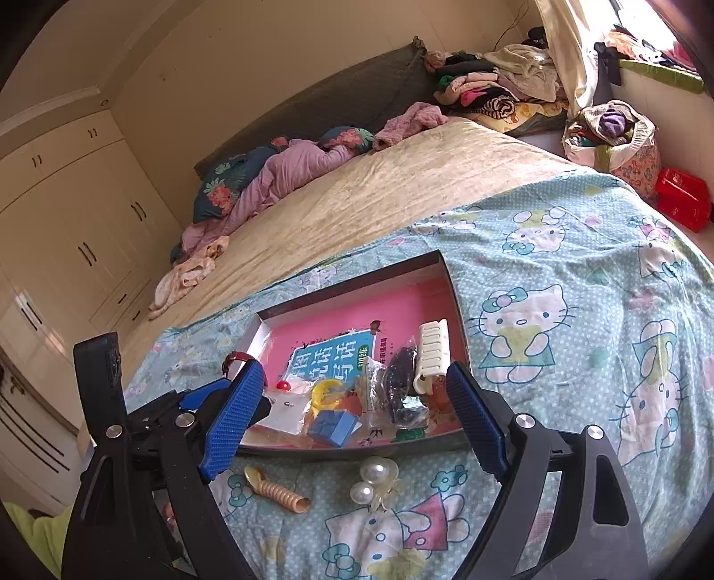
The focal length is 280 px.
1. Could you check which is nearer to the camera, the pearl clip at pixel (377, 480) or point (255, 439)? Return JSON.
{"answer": "pearl clip at pixel (377, 480)"}
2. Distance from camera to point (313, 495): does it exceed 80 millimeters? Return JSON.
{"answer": true}
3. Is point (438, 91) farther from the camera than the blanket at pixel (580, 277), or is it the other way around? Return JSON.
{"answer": "point (438, 91)"}
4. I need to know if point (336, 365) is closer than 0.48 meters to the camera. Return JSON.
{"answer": true}
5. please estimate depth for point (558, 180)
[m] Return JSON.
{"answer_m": 0.320}
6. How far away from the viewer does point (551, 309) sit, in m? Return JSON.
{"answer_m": 0.212}
